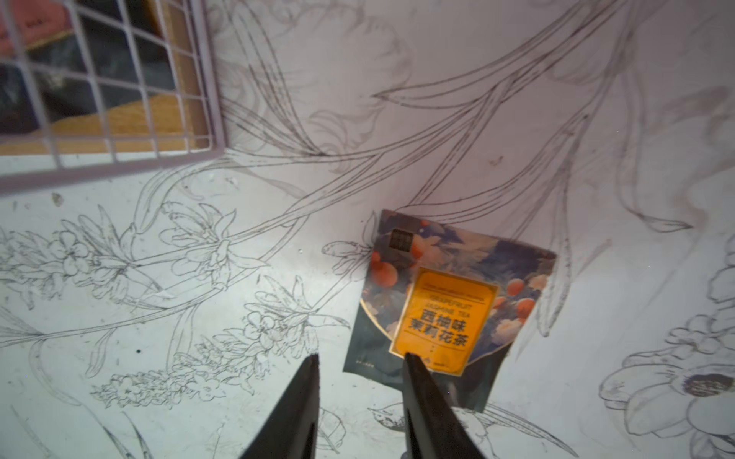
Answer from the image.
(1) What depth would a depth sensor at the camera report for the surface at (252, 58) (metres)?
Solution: ~0.099m
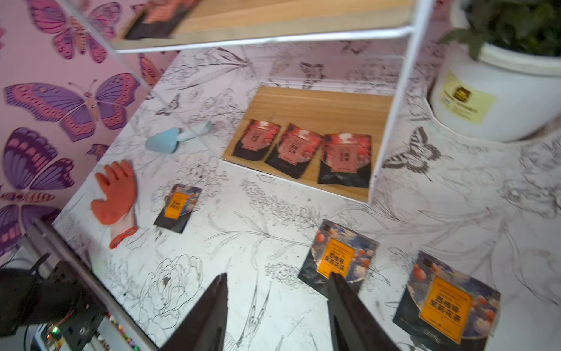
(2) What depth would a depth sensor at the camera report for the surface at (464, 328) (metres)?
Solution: ~0.225m
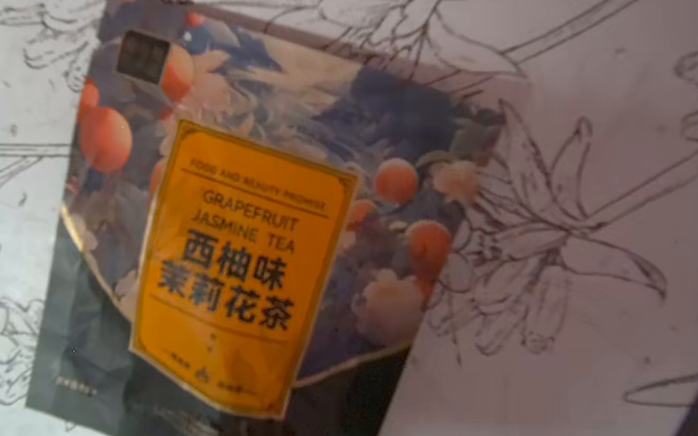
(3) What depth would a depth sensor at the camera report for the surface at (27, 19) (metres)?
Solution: ~0.096m
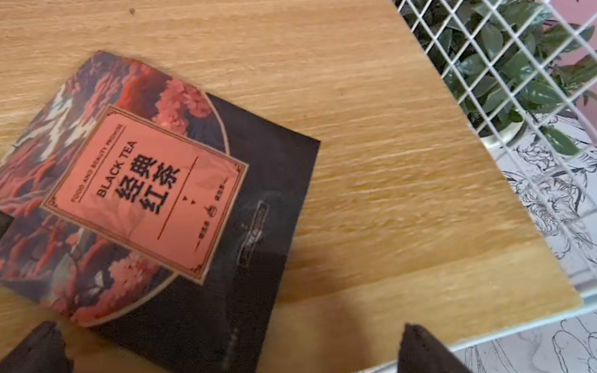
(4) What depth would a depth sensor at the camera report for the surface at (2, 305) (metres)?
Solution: ~0.103m
